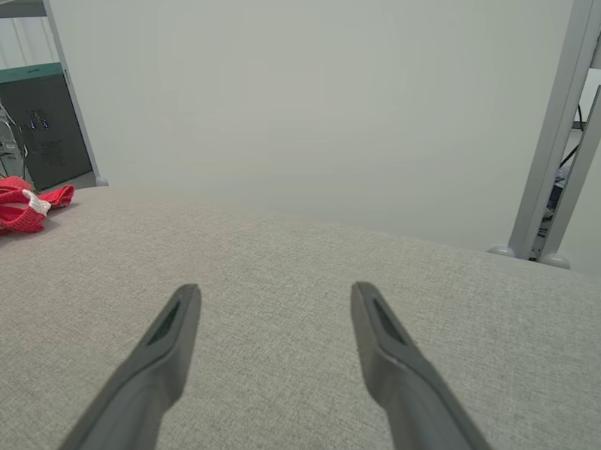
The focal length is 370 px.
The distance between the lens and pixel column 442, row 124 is 20.4 inches.
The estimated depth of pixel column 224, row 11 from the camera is 23.2 inches.
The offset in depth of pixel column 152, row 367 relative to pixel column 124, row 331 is -5.8 inches.
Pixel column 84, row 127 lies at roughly 34.3 inches from the camera.
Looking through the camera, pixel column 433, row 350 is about 8.3 inches away.
